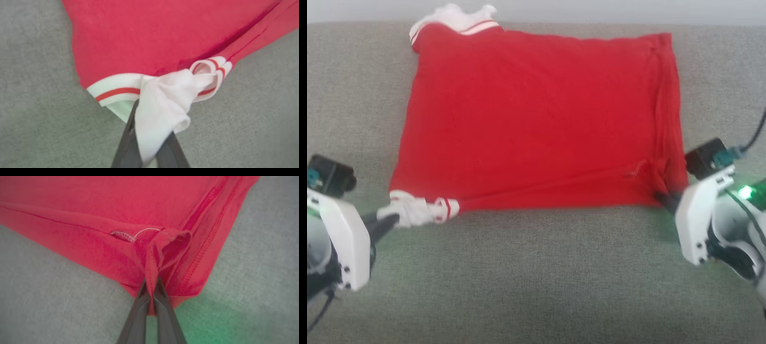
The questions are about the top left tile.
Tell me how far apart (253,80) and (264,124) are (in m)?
0.04

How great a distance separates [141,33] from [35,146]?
127mm

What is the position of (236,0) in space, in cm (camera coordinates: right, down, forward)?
(10.1, -9.7, 19.3)

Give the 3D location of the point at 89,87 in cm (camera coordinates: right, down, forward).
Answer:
(-4.8, 0.2, 13.7)

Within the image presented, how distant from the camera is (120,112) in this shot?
13.5 centimetres

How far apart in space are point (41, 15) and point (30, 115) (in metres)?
0.08

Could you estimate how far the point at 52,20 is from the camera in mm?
144

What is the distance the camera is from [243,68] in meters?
0.17

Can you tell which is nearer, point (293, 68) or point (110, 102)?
point (110, 102)

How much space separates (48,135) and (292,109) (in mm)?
233

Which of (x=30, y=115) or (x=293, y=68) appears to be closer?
(x=30, y=115)

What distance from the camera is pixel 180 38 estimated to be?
170 millimetres

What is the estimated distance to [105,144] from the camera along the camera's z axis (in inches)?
5.50

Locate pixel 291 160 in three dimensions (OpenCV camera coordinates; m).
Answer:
(0.147, 0.079, 0.174)

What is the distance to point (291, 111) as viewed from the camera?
17.6 centimetres

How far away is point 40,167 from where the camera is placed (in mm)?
127

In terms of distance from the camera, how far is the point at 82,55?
0.469ft

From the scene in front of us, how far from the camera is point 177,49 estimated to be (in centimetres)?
16.7

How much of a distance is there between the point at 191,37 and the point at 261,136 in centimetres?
12.1

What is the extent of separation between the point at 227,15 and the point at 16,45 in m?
0.21
